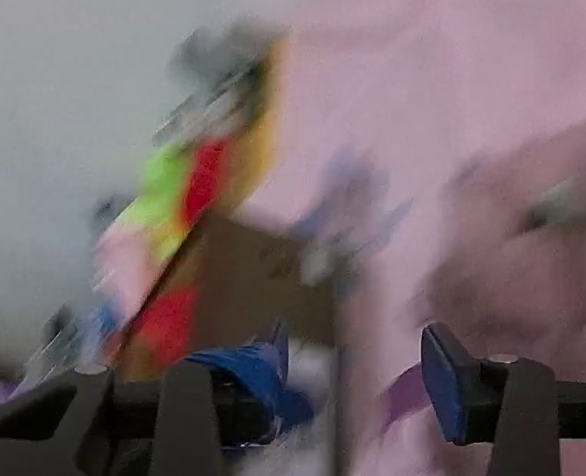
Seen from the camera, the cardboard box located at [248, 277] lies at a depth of 388 millimeters.
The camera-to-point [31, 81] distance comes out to 863 millimeters.
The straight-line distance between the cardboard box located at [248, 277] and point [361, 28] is 284 millimeters.
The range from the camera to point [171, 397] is 89 millimeters.
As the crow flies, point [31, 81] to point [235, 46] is 365 millimeters.
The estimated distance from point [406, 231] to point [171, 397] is 287 millimeters.
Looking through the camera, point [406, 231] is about 359 millimeters away.
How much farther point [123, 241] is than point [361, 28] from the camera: 509 millimeters.
